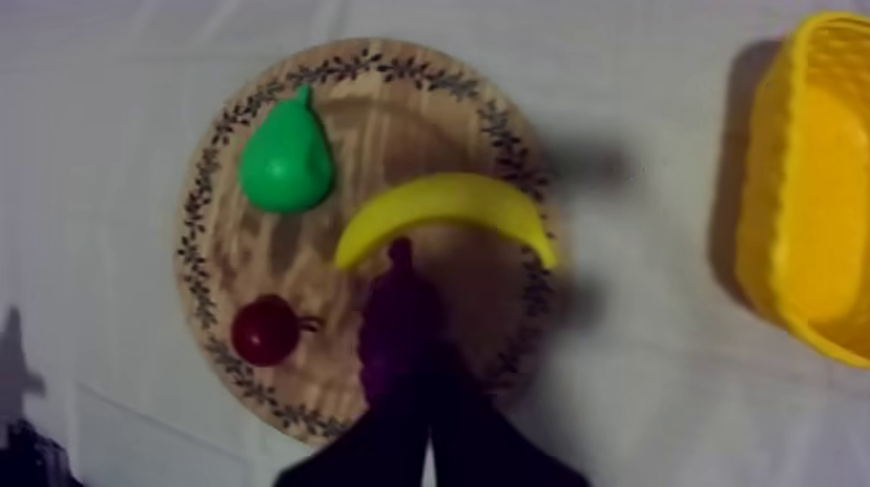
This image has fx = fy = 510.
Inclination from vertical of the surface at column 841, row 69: 8°
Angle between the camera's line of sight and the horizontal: 81°
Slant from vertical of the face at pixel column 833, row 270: 89°
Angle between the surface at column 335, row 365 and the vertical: 82°
